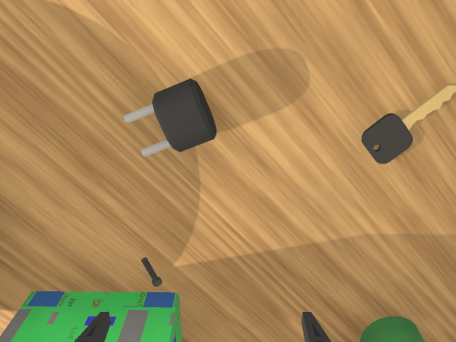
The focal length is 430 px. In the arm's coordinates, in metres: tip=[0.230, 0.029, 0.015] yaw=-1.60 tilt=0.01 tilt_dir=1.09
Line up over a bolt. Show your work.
Bolt: pixel (151, 272)
Going straight down, the gripper lands at: (218, 195)
Offset right in the picture ≈ -0.044 m
Offset up in the picture ≈ -0.051 m
Picture right, in the arm's axes = (cos(yaw), sin(yaw)) = (cos(-1.60), sin(-1.60)) = (-0.029, -1.000)
Picture up, in the arm's axes = (-sin(yaw), cos(yaw)) = (1.000, -0.029)
Move = offset right · picture right + offset up · picture up = -0.044 · (-0.029, -1.000) + (-0.051) · (1.000, -0.029) = (-0.050, 0.045) m
New position = tip + move = (0.230, 0.029) + (-0.050, 0.045) = (0.180, 0.074) m
Distance to move = √((-0.050)² + 0.045²) = 0.067 m
Lined up to begin with (within 0.02 m)? 0.067 ≥ 0.02, so no
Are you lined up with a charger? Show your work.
Charger: pixel (179, 117)
Going straight down, the gripper lands at: (218, 195)
Offset right in the picture ≈ -0.018 m
Offset up in the picture ≈ 0.052 m
Picture right, in the arm's axes = (cos(yaw), sin(yaw)) = (cos(-1.60), sin(-1.60)) = (-0.029, -1.000)
Picture up, in the arm's axes = (-sin(yaw), cos(yaw)) = (1.000, -0.029)
Move = offset right · picture right + offset up · picture up = -0.018 · (-0.029, -1.000) + 0.052 · (1.000, -0.029) = (0.053, 0.016) m
New position = tip + move = (0.230, 0.029) + (0.053, 0.016) = (0.283, 0.045) m
Distance to move = √(0.053² + 0.016²) = 0.055 m
Lined up (within 0.02 m)? 0.055 ≥ 0.02, so no
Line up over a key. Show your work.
Key: pixel (398, 129)
Going straight down, the gripper lands at: (218, 195)
Offset right in the picture ≈ 0.098 m
Offset up in the picture ≈ 0.041 m
Picture right, in the arm's axes = (cos(yaw), sin(yaw)) = (cos(-1.60), sin(-1.60)) = (-0.029, -1.000)
Picture up, in the arm's axes = (-sin(yaw), cos(yaw)) = (1.000, -0.029)
Move = offset right · picture right + offset up · picture up = 0.098 · (-0.029, -1.000) + 0.041 · (1.000, -0.029) = (0.038, -0.099) m
New position = tip + move = (0.230, 0.029) + (0.038, -0.099) = (0.268, -0.070) m
Distance to move = √(0.038² + (-0.099)²) = 0.106 m
Lined up to begin with (within 0.02 m)? 0.106 ≥ 0.02, so no
